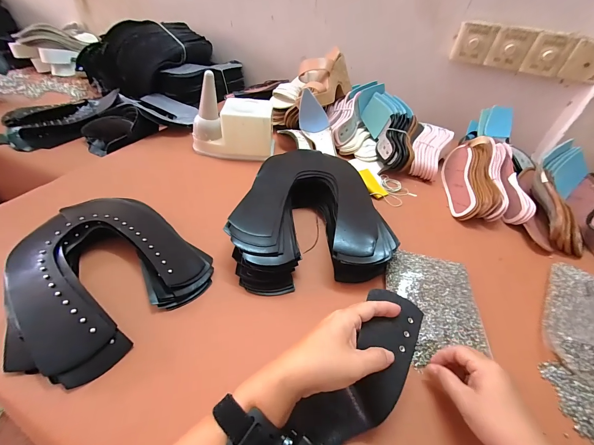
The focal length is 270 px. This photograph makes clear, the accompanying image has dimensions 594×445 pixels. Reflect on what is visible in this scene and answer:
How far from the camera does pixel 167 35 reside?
2.751 feet

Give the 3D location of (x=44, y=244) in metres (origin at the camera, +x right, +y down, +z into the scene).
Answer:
(-0.384, 0.033, 0.414)

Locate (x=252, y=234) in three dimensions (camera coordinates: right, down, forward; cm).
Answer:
(-6.4, 1.8, 39.6)

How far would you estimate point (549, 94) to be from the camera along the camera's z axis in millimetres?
724

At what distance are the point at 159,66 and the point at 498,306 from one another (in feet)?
3.424

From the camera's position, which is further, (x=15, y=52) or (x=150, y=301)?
(x=15, y=52)

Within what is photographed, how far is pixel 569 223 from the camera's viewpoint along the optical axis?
50.7 cm

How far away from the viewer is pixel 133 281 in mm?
408

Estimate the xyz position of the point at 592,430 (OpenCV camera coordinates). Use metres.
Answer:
(0.335, 0.236, 0.308)

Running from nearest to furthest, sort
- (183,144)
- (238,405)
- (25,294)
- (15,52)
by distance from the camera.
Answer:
(238,405), (25,294), (183,144), (15,52)

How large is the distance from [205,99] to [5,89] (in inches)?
37.20

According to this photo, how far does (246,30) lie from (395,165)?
73.1 cm

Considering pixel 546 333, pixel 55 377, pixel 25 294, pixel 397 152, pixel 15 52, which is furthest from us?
pixel 15 52

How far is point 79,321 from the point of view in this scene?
32.6cm

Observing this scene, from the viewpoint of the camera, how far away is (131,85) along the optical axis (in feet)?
2.770

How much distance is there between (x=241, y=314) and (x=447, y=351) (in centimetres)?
26.9

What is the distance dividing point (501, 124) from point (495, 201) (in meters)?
0.314

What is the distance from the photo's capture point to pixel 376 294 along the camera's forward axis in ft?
1.054

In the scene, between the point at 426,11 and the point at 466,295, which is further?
the point at 426,11

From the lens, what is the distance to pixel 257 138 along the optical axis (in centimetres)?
61.8

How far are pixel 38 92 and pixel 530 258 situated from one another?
1.546 m

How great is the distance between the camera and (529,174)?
1.942 ft

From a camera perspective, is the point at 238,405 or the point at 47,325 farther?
the point at 47,325
